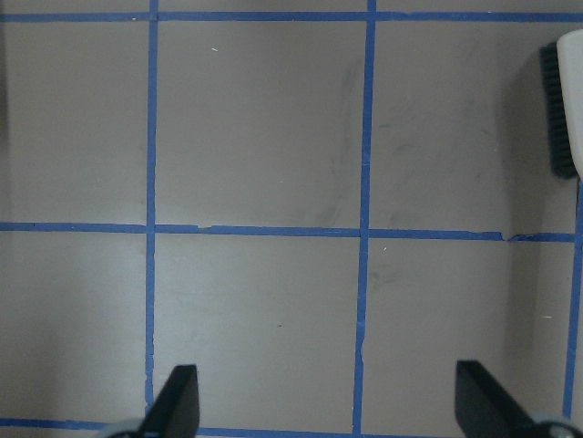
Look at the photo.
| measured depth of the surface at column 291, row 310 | 48 cm |
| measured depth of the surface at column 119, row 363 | 50 cm |
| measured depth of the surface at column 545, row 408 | 48 cm |
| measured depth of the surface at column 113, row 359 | 50 cm |
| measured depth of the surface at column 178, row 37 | 47 cm |
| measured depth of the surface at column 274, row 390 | 49 cm |
